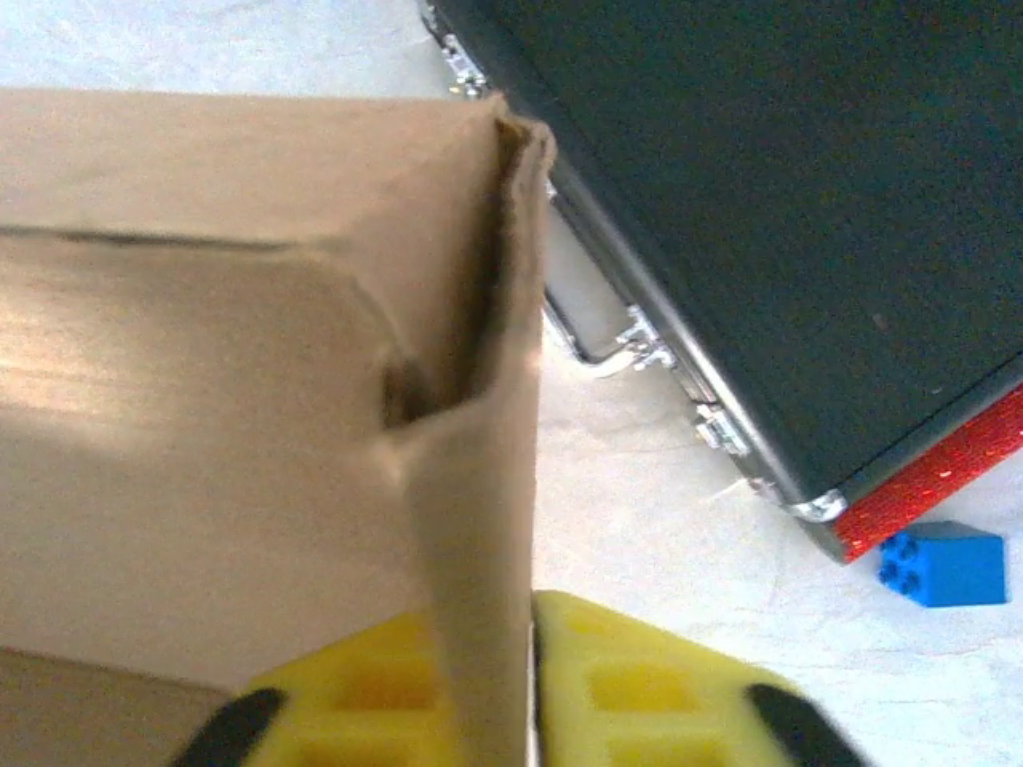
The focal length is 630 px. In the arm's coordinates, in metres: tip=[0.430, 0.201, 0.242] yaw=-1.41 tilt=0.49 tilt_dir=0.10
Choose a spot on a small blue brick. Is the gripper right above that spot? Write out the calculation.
Small blue brick: pixel (943, 563)
Where the gripper would land: (500, 487)
Gap right in the picture ≈ 0.205 m
Gap up in the picture ≈ -0.043 m
Picture right, in the arm's axes = (cos(yaw), sin(yaw)) = (cos(-1.41), sin(-1.41)) = (0.160, -0.987)
Picture up, in the arm's axes = (-sin(yaw), cos(yaw)) = (0.987, 0.160)
Move = gap right * picture right + gap up * picture up = 0.205 * (0.160, -0.987) + (-0.043) * (0.987, 0.160) = (-0.010, -0.209) m
Goal = tip + move = (0.430, 0.201) + (-0.010, -0.209) = (0.420, -0.008) m
Distance to move = sqrt((-0.010)^2 + (-0.209)^2) = 0.209 m
Lined up (within 0.02 m)? 0.209 >= 0.02, so no
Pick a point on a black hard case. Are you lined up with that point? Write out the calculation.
Black hard case: pixel (768, 208)
Where the gripper would land: (500, 487)
Gap right in the picture ≈ 0.109 m
Gap up in the picture ≈ 0.109 m
Picture right, in the arm's axes = (cos(yaw), sin(yaw)) = (cos(-1.41), sin(-1.41)) = (0.160, -0.987)
Picture up, in the arm's axes = (-sin(yaw), cos(yaw)) = (0.987, 0.160)
Move = gap right * picture right + gap up * picture up = 0.109 * (0.160, -0.987) + 0.109 * (0.987, 0.160) = (0.125, -0.090) m
Goal = tip + move = (0.430, 0.201) + (0.125, -0.090) = (0.555, 0.111) m
Distance to move = sqrt(0.125^2 + (-0.090)^2) = 0.154 m
Lined up (within 0.02 m)? 0.154 >= 0.02, so no
